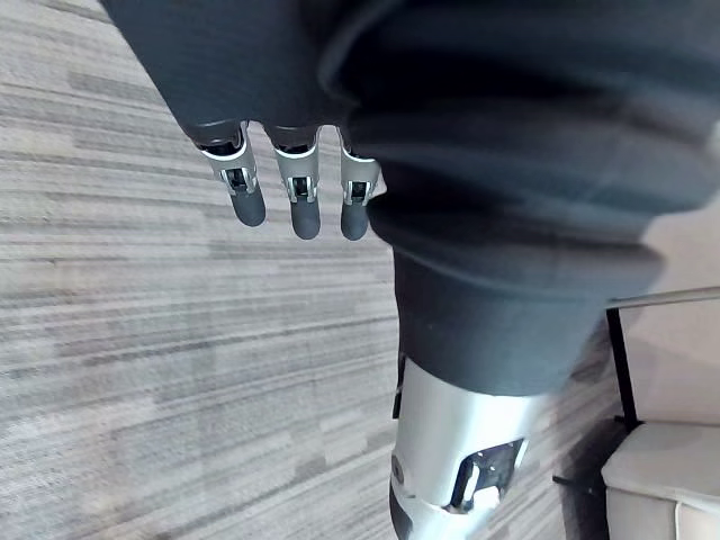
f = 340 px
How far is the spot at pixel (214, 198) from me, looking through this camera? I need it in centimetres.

58.7 cm.

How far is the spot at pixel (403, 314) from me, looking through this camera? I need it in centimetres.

7.9 cm.

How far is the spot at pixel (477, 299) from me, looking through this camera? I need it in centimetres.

6.1 cm.

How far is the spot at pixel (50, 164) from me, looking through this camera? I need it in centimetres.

46.3 cm.

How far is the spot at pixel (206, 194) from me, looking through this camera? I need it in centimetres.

58.0 cm.

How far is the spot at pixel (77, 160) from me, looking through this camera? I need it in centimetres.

48.1 cm.

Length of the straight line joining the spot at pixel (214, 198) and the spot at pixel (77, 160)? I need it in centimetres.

18.3 cm.

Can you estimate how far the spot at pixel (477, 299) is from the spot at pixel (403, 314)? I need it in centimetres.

2.2 cm.

